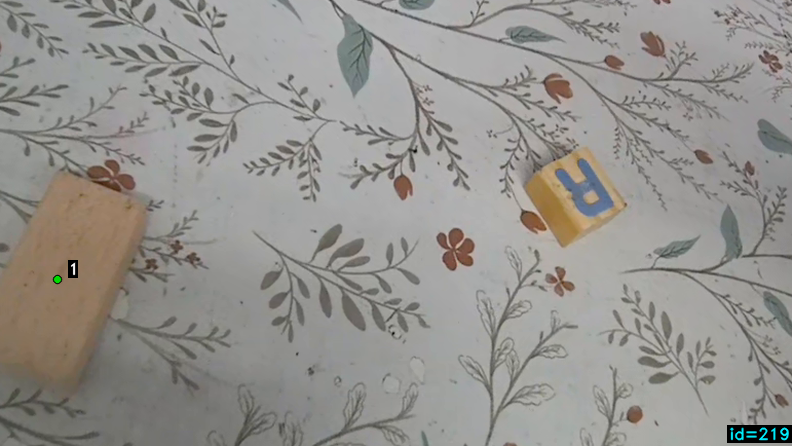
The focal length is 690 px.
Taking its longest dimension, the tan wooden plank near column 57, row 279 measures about 61 millimeters.
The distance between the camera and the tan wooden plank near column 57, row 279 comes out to 205 millimeters.
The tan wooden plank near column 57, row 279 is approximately 32 millimeters in width.
